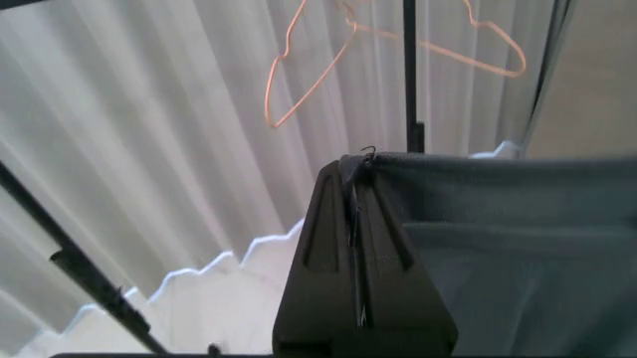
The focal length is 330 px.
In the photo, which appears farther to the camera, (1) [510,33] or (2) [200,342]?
(1) [510,33]

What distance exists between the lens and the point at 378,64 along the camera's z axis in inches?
48.17

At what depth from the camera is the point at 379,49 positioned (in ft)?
3.92

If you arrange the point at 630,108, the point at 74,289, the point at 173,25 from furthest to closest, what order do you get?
the point at 74,289, the point at 630,108, the point at 173,25

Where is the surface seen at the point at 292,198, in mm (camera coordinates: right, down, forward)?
(-109, 80, 1452)

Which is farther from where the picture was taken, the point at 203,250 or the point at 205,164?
the point at 203,250

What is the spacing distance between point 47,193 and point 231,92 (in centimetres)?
69.0

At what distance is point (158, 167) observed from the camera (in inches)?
45.86

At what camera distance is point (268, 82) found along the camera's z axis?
111.6cm

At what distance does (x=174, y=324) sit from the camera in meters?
1.25

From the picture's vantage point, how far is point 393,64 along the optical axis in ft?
4.08

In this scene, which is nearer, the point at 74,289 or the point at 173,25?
the point at 173,25

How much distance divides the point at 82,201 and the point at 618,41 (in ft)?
6.25

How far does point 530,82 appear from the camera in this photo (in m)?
1.49

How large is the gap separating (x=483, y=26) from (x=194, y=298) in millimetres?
1625

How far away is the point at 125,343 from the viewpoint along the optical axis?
1223 mm

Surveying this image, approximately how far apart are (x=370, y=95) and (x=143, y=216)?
1.01 metres

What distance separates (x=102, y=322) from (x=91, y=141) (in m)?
0.78

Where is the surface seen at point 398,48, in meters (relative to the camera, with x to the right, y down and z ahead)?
(0.308, -0.498, 1.214)

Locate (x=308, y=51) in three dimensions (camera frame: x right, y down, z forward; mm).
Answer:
(-29, -446, 1115)

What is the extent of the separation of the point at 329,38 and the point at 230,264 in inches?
40.31

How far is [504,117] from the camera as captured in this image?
1.63 metres

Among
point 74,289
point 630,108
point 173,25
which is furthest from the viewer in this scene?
point 74,289
